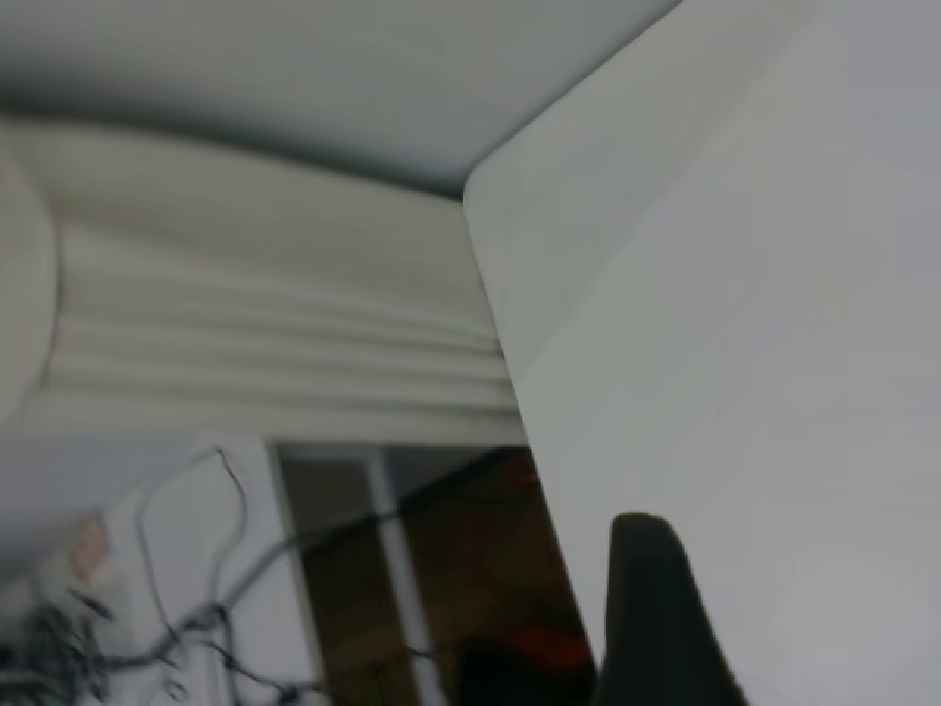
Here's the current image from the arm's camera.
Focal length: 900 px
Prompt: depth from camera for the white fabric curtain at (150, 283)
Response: 509 mm

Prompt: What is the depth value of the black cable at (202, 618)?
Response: 987 mm

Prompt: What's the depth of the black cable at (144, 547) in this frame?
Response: 1081 mm

